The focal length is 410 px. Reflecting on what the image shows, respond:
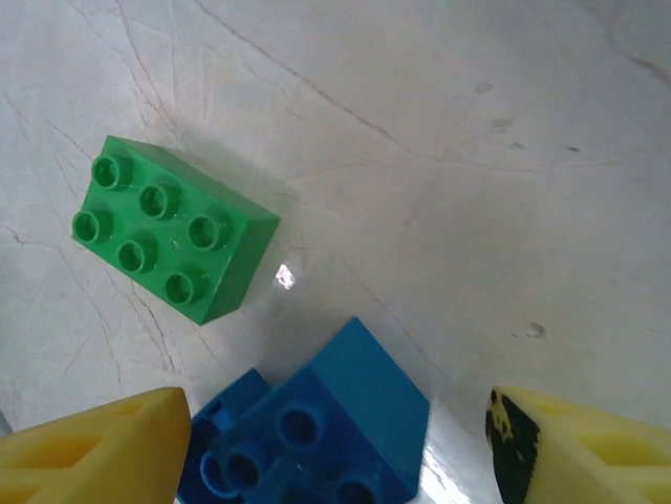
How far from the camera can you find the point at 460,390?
0.108 metres

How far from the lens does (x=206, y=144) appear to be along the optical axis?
0.401 ft

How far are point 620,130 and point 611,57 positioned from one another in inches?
0.64

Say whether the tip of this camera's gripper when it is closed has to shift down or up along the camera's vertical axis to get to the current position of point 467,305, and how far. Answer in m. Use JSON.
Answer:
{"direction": "up", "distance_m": 0.022}

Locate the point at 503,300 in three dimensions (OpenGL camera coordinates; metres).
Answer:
(0.043, -0.012, -0.102)

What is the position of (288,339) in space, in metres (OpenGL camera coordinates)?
(-0.012, -0.025, -0.121)

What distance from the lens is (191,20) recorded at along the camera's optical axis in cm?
12.0

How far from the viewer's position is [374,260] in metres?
0.111

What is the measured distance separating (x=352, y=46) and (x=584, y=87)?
0.185 feet

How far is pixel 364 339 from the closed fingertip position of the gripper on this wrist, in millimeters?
21

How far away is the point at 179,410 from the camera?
0.088 m

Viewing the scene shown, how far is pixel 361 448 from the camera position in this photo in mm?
81

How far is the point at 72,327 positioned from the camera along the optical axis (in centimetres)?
14.4

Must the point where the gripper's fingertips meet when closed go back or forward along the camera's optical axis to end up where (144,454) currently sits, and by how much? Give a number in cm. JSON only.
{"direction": "back", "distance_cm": 1.9}

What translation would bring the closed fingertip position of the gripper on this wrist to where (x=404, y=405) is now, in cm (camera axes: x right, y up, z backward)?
(1.6, -0.2, -0.7)

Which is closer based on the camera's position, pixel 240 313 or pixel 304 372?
pixel 304 372

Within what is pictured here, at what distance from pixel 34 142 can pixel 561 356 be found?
0.176 metres

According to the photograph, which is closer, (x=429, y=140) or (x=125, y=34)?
(x=429, y=140)

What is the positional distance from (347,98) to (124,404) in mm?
89

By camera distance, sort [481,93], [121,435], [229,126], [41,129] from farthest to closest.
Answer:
[41,129], [229,126], [481,93], [121,435]

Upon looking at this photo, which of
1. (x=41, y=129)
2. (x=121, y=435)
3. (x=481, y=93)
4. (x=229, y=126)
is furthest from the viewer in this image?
(x=41, y=129)

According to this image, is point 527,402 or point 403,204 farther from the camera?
point 403,204

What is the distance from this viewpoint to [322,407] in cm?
8.2

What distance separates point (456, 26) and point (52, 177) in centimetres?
13.6

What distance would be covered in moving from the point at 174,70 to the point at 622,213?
4.96 inches

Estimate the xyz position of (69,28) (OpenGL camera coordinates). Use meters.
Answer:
(-0.085, 0.073, -0.132)

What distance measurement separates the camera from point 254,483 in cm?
8.7
